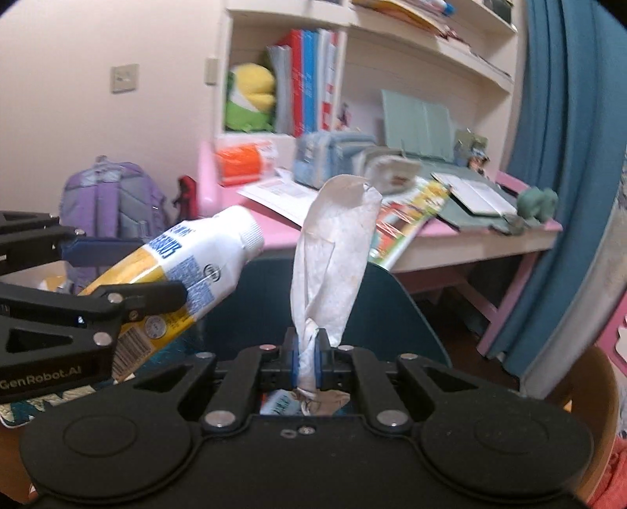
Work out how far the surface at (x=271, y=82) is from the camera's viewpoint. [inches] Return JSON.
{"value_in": 23.8}
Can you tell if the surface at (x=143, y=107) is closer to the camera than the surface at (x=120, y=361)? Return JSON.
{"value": false}
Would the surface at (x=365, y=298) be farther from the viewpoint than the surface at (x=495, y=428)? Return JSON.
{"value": true}
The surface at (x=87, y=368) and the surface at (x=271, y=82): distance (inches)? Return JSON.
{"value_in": 28.1}
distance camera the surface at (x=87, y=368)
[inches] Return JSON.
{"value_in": 3.3}
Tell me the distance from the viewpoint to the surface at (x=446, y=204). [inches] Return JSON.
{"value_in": 22.4}
